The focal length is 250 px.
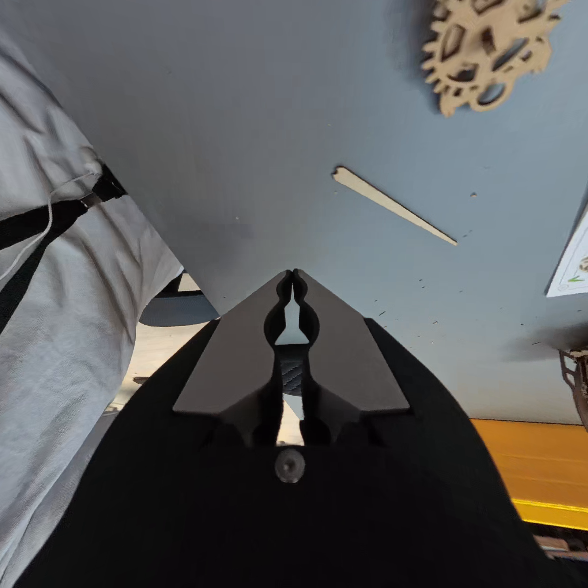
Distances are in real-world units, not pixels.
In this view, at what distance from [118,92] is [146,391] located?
170mm

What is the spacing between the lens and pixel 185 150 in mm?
160

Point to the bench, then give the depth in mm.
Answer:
(254,111), 139 mm

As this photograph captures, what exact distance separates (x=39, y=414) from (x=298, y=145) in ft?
0.921

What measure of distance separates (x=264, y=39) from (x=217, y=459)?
0.554 feet

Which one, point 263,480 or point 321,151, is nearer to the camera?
point 263,480

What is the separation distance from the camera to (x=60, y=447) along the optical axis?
21.1 cm

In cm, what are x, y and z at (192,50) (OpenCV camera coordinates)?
(-5.1, -12.2, 12.4)

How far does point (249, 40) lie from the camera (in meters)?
0.118

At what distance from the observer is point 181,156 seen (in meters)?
0.162

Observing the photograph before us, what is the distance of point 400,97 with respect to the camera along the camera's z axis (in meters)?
0.126

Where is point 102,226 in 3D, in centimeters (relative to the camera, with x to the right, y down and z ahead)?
(-17.5, -6.2, 22.6)

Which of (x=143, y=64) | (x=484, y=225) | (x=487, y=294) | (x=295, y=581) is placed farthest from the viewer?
(x=487, y=294)

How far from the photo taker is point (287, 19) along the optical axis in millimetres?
112

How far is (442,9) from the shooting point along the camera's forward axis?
3.58 inches

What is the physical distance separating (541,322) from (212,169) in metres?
0.311

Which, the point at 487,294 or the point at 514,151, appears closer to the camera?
the point at 514,151

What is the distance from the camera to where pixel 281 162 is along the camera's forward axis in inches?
6.20

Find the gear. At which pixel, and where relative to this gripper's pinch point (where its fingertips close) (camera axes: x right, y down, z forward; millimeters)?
(480, 54), offset (76, -83, -54)
